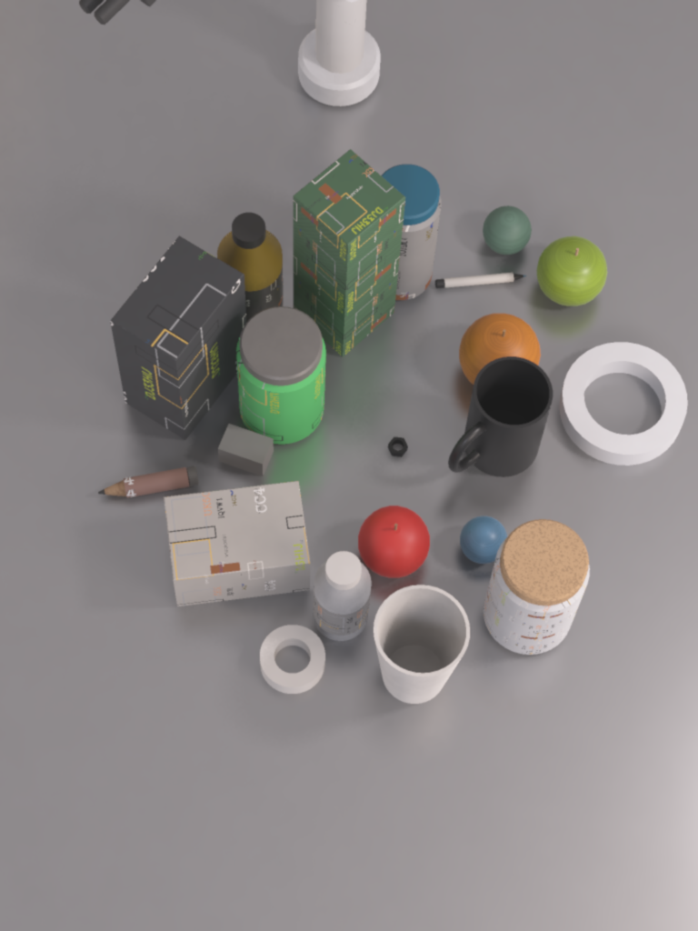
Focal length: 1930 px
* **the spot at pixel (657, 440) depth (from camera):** 5.8 ft.
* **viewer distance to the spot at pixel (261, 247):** 5.6 ft.
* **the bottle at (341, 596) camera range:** 5.3 ft.
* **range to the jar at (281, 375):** 5.4 ft.
